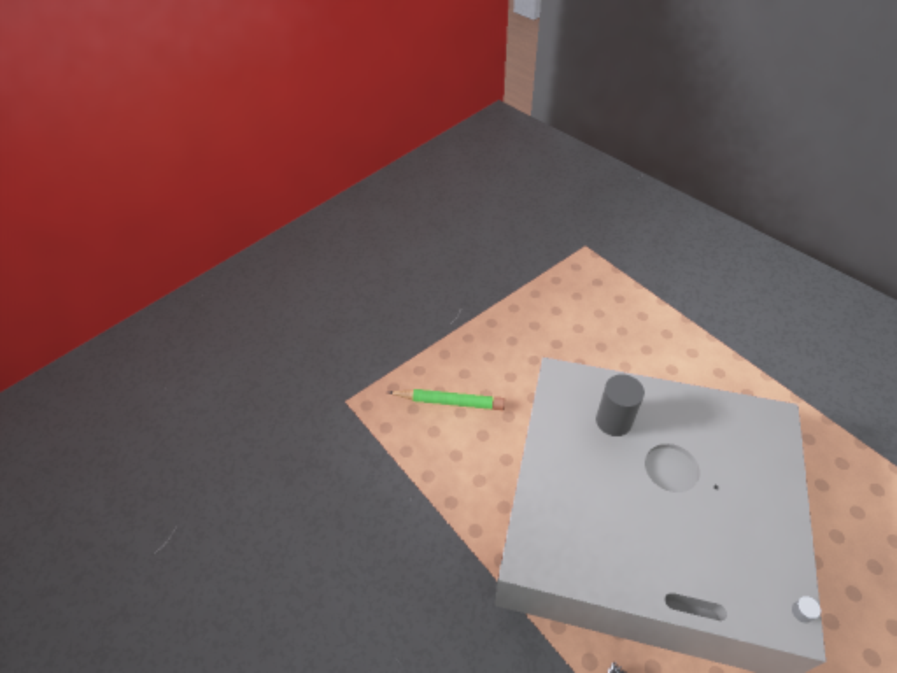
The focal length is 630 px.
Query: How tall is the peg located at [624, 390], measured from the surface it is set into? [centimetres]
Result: 5
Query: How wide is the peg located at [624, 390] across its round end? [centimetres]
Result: 3
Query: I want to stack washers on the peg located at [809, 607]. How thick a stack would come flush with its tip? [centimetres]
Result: 1
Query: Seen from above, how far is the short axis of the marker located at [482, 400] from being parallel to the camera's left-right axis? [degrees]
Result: 81
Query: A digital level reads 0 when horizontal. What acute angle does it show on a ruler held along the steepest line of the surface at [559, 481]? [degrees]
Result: 0
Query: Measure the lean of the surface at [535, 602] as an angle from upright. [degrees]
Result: 0
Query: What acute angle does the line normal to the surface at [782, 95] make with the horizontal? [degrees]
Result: 0
